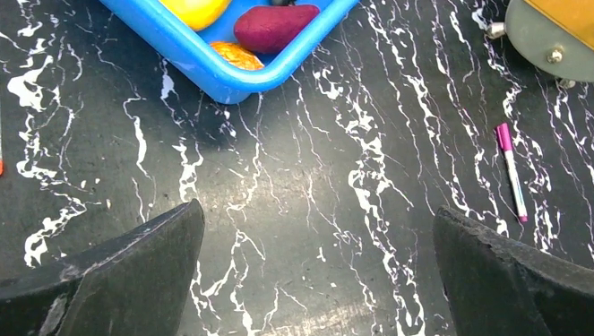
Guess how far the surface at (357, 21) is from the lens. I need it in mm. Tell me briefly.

Somewhere near 515 millimetres.

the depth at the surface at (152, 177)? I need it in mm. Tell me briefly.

The depth is 392 millimetres.

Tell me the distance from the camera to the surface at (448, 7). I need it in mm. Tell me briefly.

575 millimetres, roughly.

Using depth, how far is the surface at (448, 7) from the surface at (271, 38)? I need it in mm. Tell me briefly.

approx 323 millimetres

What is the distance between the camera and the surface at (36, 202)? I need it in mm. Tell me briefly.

Maybe 358 millimetres.

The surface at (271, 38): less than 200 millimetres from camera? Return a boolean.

false

